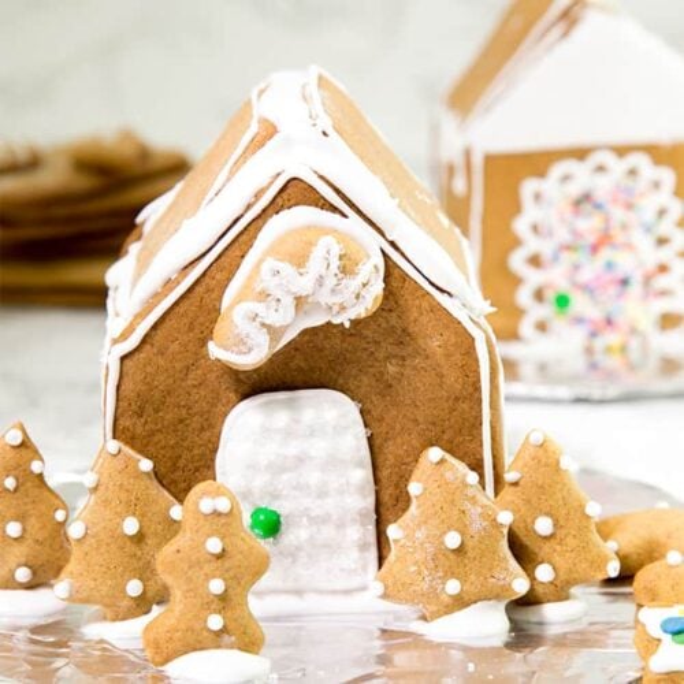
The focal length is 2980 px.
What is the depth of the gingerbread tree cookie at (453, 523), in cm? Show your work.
Edges: (435, 446), (435, 620)
Real span ≈ 4.7 cm
Apparent span = 620 - 446 = 174 px
Depth = focal length × real span / apparent span = 2980 × 4.7 / 174 = 80.5 cm
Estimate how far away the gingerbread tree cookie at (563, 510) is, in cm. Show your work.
Edges: (531, 431), (596, 583)
Real span ≈ 4.5 cm
Apparent span = √((596 - 531)² + (583 - 431)²) = 165 px
Depth = focal length × real span / apparent span = 2980 × 4.5 / 165 = 81.3 cm
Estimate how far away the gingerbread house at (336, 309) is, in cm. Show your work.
Edges: (380, 136), (380, 560)
Real span ≈ 11.7 cm
Apparent span = 560 - 136 = 424 px
Depth = focal length × real span / apparent span = 2980 × 11.7 / 424 = 82.2 cm
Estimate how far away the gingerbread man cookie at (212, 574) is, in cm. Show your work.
Edges: (211, 481), (201, 652)
Real span ≈ 4.5 cm
Apparent span = √((211 - 201)² + (652 - 481)²) = 171 px
Depth = focal length × real span / apparent span = 2980 × 4.5 / 171 = 78.4 cm
